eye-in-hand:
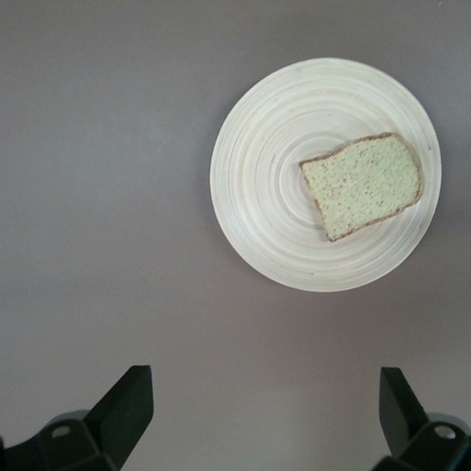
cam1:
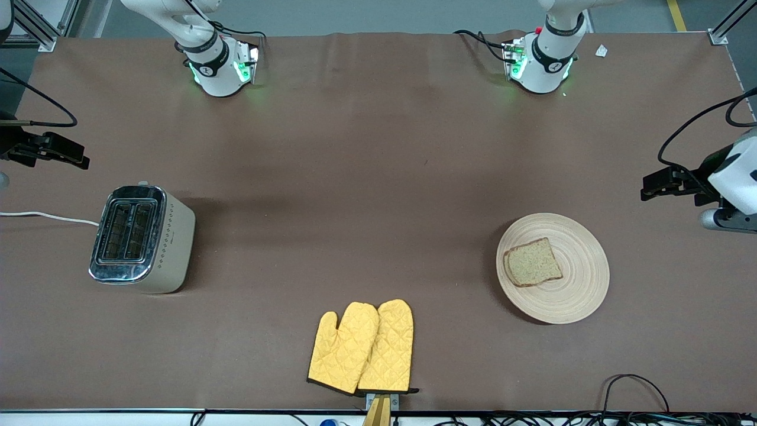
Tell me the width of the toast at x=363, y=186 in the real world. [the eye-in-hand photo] 14.2 centimeters.
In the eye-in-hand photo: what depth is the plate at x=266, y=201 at 53.6 centimeters.
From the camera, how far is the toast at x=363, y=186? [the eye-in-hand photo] 51.2 centimeters.
